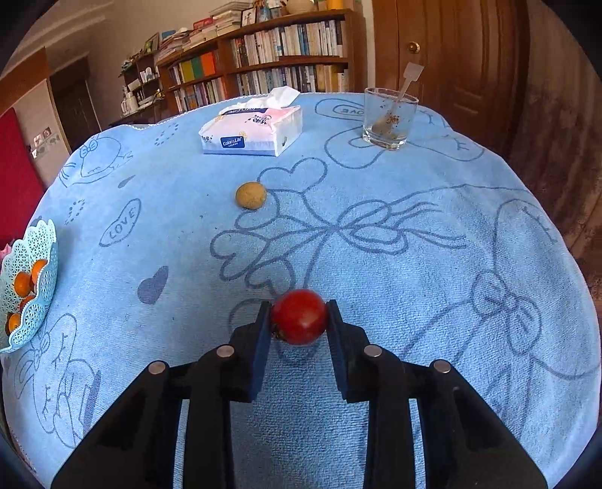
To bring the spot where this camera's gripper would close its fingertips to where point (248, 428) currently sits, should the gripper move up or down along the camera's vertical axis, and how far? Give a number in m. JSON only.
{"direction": "down", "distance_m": 0.063}

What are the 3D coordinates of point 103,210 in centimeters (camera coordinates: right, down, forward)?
(-29.3, -5.7, 25.2)

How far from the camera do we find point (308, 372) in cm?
11.7

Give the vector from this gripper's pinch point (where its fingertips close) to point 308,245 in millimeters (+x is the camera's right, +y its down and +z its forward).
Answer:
(6, -38, 48)

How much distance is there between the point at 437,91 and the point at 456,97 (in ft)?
0.35

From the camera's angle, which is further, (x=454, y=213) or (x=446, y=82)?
(x=446, y=82)

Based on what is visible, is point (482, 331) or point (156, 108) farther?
point (156, 108)

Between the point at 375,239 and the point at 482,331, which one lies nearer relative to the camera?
the point at 482,331

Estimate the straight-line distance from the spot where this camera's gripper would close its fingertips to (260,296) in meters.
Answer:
0.04

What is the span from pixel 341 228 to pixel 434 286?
0.09 metres

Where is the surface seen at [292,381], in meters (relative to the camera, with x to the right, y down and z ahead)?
(-0.003, 0.075, 0.115)

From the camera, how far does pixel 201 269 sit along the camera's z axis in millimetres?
172

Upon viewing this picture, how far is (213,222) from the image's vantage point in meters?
0.21

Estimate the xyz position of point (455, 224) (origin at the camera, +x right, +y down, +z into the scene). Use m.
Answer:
(0.141, -0.021, 0.174)

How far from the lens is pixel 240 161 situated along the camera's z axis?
10.65 inches

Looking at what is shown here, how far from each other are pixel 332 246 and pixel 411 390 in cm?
12.4

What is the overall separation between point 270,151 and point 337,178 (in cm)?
9.4

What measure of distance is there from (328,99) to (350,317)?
1.367 feet

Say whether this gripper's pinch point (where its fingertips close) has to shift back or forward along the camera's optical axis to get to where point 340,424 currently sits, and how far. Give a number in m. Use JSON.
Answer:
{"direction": "back", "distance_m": 0.034}

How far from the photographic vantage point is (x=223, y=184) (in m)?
0.24

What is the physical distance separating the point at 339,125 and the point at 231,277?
291 mm

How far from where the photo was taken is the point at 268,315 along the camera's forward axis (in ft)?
0.35

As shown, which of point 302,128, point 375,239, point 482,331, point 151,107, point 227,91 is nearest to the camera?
point 482,331

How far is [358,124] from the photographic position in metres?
0.32

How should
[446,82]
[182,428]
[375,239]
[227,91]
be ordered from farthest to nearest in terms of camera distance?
[227,91], [446,82], [375,239], [182,428]

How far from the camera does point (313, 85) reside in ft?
3.33

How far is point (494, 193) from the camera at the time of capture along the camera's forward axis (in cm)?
18.7
